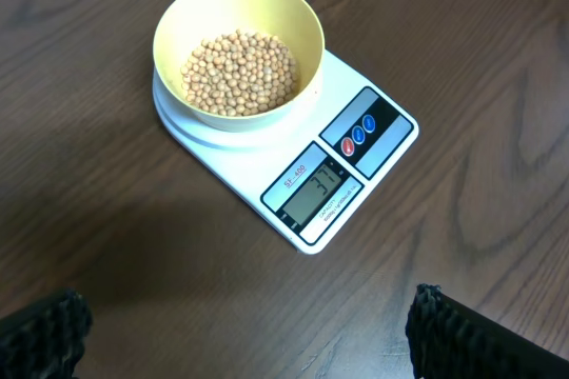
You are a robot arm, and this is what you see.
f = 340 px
Determine the displacement, expressed in the gripper frame, that brings the fingertips to the bowl at (196, 20). In cm, please.
To get to the bowl at (196, 20): 4.2 cm to the left, 7.4 cm up and 22.5 cm forward.

Determine the left-right offset of the scale at (303, 166) from the fingertips. In cm, please.
Probably 4.2 cm to the right.

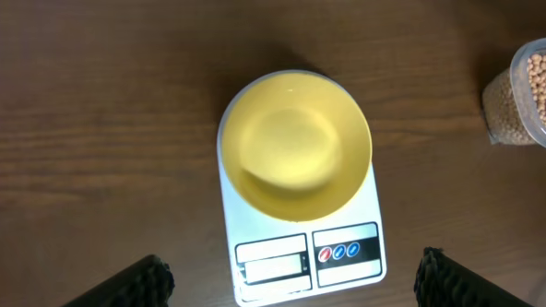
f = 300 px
Determine the left-right offset of the scale at (307, 258) from the fingertips. In cm, please.
Probably 1.3 cm to the right.

